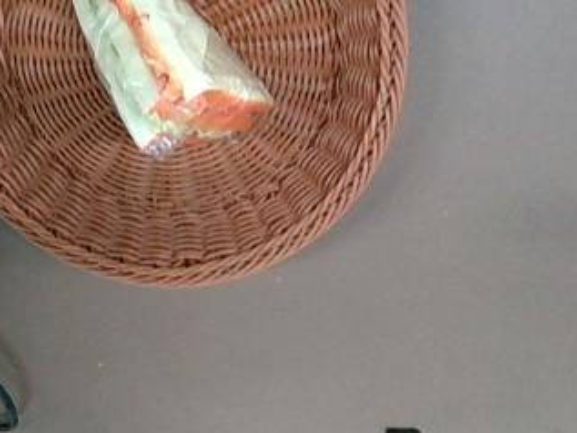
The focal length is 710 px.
(1) Between the basket @ (306, 33) and the spot at (452, 244), what's the distance in centimeters? Return JSON.
Solution: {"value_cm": 18.3}
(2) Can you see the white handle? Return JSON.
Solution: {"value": false}
(3) Depth reading at the spot at (352, 66) in centimeters? Return JSON.
Solution: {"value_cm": 44.2}
